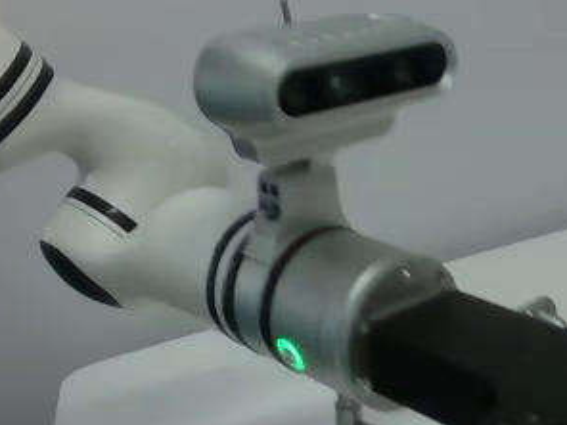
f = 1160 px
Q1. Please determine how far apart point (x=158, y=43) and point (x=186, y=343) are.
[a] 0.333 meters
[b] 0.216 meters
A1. [b] 0.216 meters

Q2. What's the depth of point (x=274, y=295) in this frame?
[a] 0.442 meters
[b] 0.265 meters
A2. [a] 0.442 meters

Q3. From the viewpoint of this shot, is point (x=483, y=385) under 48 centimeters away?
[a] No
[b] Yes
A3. [b] Yes

